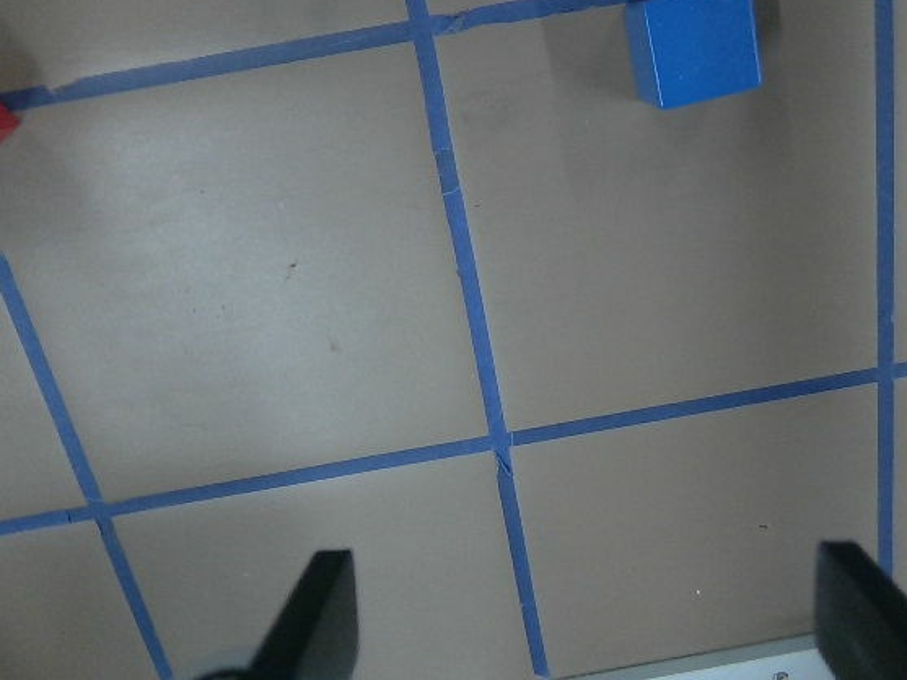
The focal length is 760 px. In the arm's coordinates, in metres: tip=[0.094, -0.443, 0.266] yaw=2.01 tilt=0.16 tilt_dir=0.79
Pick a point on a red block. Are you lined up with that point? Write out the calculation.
Red block: pixel (8, 119)
Where the gripper would land: (519, 269)
Offset right in the image ≈ -0.255 m
Offset up in the image ≈ 0.091 m
Image right, in the arm's axes = (cos(yaw), sin(yaw)) = (cos(2.01), sin(2.01)) = (-0.425, 0.905)
Image up, in the arm's axes = (-sin(yaw), cos(yaw)) = (-0.905, -0.425)
Move = offset right * image right + offset up * image up = -0.255 * (-0.425, 0.905) + 0.091 * (-0.905, -0.425) = (0.026, -0.269) m
New position = tip + move = (0.094, -0.443) + (0.026, -0.269) = (0.120, -0.712) m
Distance to move = sqrt(0.026^2 + (-0.269)^2) = 0.270 m
Lined up (within 0.02 m)? 0.270 >= 0.02, so no
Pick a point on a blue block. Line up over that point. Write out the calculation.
Blue block: pixel (692, 38)
Where the gripper would land: (519, 269)
Offset right in the image ≈ 0.080 m
Offset up in the image ≈ 0.118 m
Image right, in the arm's axes = (cos(yaw), sin(yaw)) = (cos(2.01), sin(2.01)) = (-0.425, 0.905)
Image up, in the arm's axes = (-sin(yaw), cos(yaw)) = (-0.905, -0.425)
Move = offset right * image right + offset up * image up = 0.080 * (-0.425, 0.905) + 0.118 * (-0.905, -0.425) = (-0.141, 0.022) m
New position = tip + move = (0.094, -0.443) + (-0.141, 0.022) = (-0.047, -0.421) m
Distance to move = sqrt((-0.141)^2 + 0.022^2) = 0.143 m
Lined up before moving (within 0.02 m)? 0.143 >= 0.02, so no
